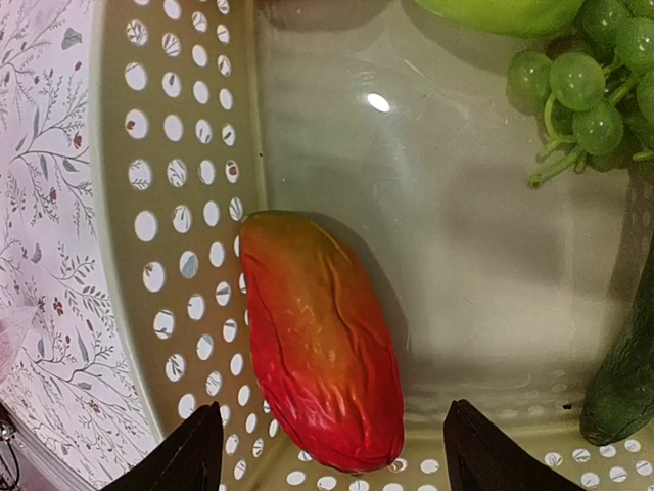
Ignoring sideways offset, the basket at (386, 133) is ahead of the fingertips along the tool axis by 7.6cm.
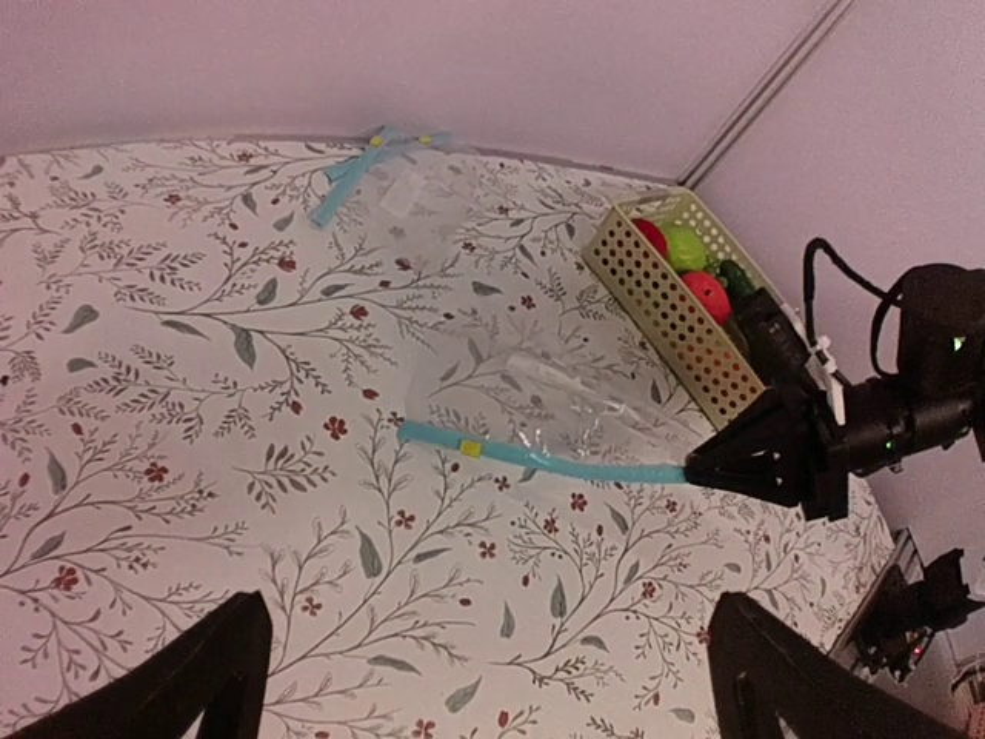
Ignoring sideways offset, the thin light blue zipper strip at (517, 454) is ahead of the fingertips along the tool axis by 26.8cm.
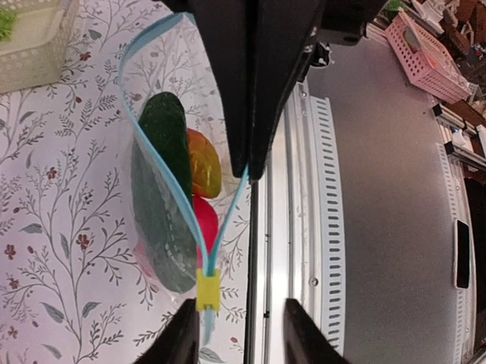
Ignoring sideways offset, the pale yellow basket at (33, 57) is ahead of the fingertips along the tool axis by 18.8cm.
